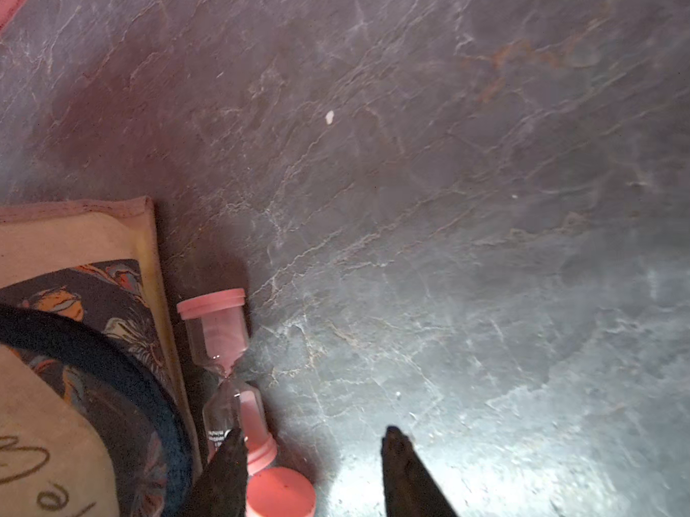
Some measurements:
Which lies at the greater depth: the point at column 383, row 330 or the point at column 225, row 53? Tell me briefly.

Farther: the point at column 225, row 53

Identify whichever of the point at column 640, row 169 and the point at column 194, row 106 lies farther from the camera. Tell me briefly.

The more distant is the point at column 194, row 106.

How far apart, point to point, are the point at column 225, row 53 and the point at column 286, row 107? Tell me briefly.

Close to 6.9 cm.

